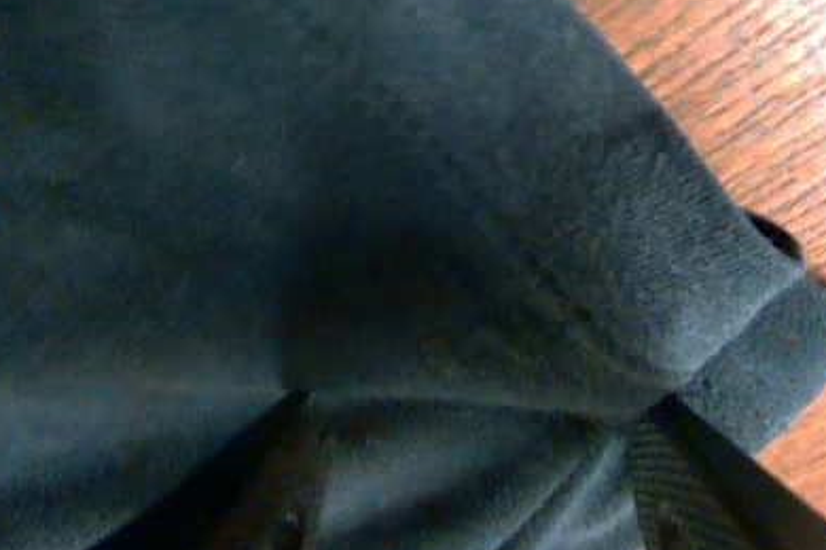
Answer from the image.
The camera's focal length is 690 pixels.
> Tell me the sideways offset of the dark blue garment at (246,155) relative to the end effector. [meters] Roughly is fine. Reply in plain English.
The TCP must translate sideways to align with the dark blue garment at (246,155), by 0.03 meters to the left.
